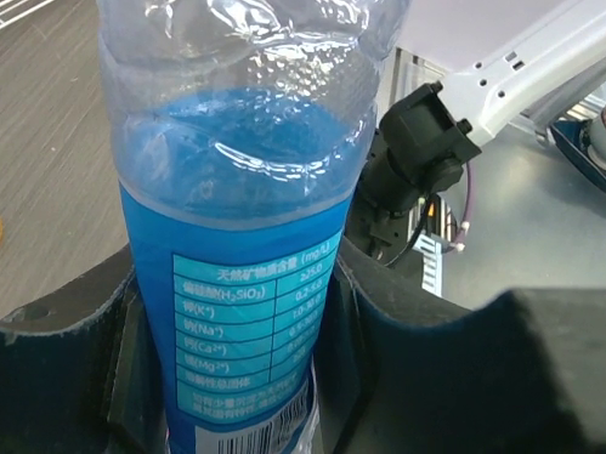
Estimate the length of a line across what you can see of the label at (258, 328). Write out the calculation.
Actual size ≈ 2.7 cm
Endpoints: (177, 330), (319, 327)
Apparent size = √((319 - 177)² + (330 - 327)²) = 142 px
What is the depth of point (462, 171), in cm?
43.3
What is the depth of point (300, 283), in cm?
8.1
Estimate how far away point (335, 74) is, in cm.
7.6
